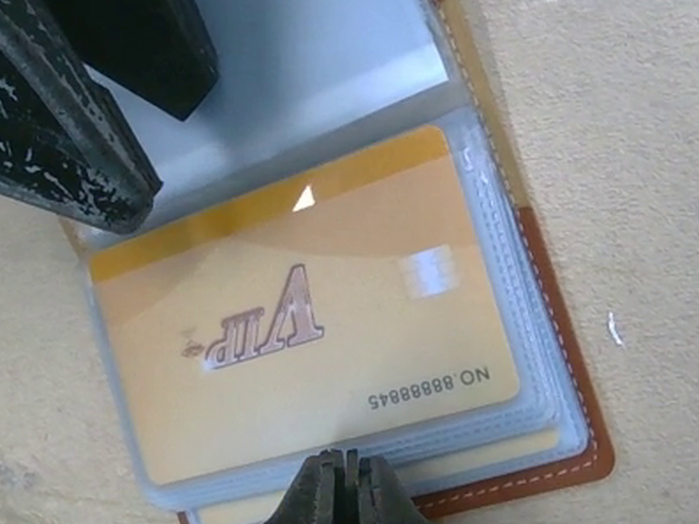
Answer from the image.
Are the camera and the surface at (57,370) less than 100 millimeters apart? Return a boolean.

False

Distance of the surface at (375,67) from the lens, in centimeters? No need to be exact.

15 centimeters.

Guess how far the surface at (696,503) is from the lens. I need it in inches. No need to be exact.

6 inches.

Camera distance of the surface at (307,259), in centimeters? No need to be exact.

16 centimeters.

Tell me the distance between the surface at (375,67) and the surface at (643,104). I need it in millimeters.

52 millimeters.

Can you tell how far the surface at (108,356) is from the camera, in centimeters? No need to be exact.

17 centimeters.

